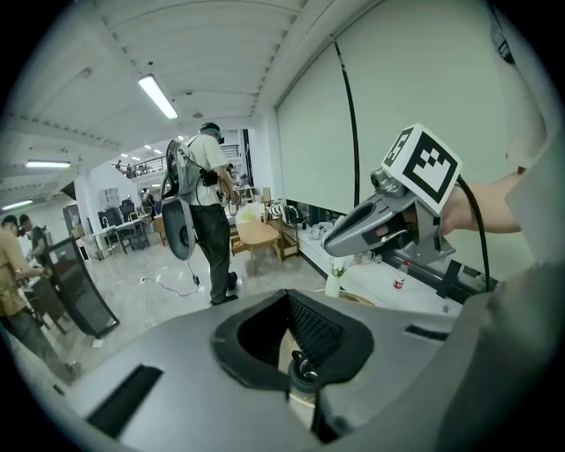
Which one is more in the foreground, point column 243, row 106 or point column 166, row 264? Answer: Point column 166, row 264
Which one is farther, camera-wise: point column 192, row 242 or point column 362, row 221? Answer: Point column 192, row 242
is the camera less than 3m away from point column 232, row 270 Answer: Yes
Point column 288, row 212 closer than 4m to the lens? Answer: Yes
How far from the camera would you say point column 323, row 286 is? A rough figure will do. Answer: 1.4m
